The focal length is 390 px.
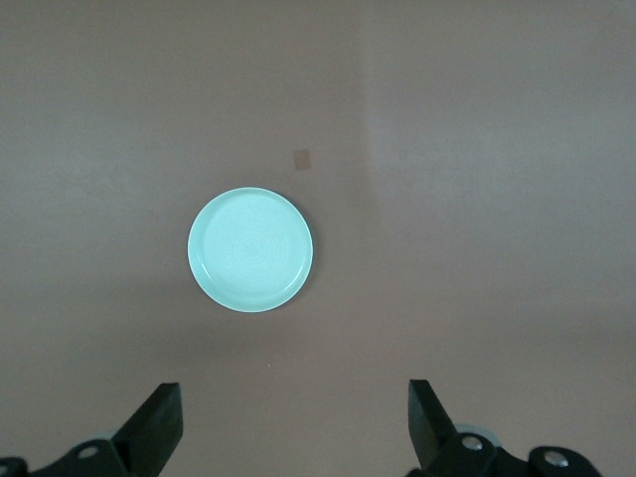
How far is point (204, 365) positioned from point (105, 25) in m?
0.529

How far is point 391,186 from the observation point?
0.572m

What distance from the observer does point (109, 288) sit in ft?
1.935

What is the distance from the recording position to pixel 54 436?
0.609 metres

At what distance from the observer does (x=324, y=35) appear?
21.94 inches

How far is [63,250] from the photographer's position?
1.923ft

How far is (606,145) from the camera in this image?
56.1cm

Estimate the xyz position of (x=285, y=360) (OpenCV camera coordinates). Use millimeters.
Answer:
(-55, 181, 594)

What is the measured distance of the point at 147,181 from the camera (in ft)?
1.893

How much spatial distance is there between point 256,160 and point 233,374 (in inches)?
13.00

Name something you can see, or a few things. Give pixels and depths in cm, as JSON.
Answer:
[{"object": "green plate", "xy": [249, 249], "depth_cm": 58.1}]

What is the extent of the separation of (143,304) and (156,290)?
0.099 feet

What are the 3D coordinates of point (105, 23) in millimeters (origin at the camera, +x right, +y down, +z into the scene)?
(-316, -323, 561)

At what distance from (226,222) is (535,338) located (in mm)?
502

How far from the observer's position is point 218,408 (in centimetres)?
60.2
